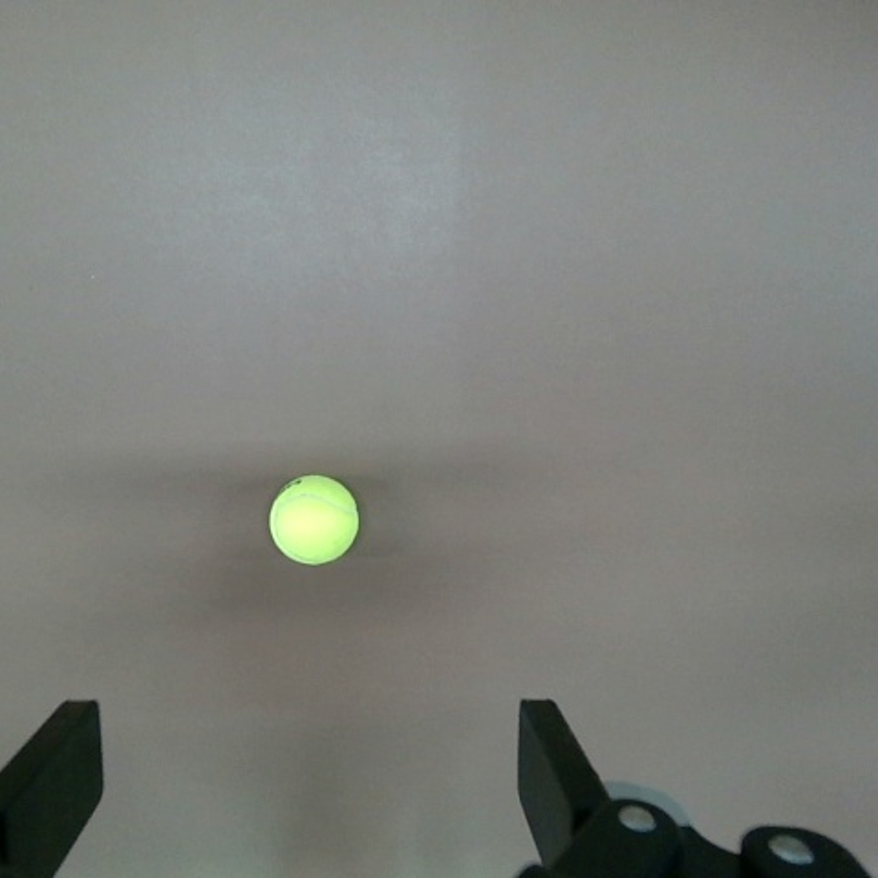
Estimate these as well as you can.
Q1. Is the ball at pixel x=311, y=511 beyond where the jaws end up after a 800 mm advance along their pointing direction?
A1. no

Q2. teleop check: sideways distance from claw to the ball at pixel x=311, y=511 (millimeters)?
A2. 22 mm to the left

